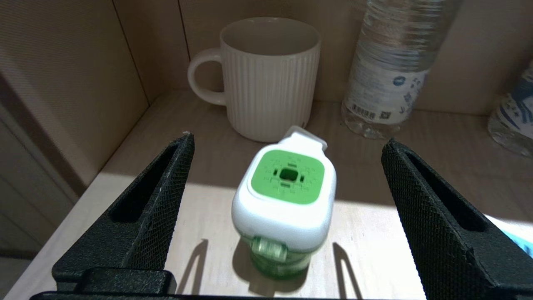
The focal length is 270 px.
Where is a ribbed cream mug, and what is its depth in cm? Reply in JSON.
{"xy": [275, 38], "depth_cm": 27.2}
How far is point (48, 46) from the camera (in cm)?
18.7
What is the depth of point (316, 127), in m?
0.294
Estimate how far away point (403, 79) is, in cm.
23.2
